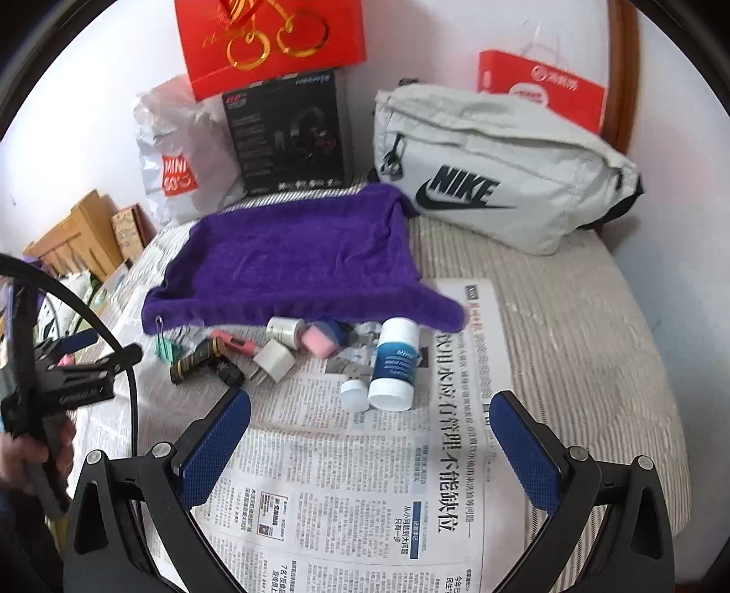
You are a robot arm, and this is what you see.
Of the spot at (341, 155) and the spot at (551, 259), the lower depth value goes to the spot at (551, 259).
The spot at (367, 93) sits 41 centimetres from the camera.
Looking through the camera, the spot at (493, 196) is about 32 centimetres away.
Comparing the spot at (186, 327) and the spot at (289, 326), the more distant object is the spot at (186, 327).
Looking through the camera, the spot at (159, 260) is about 42 centimetres away.
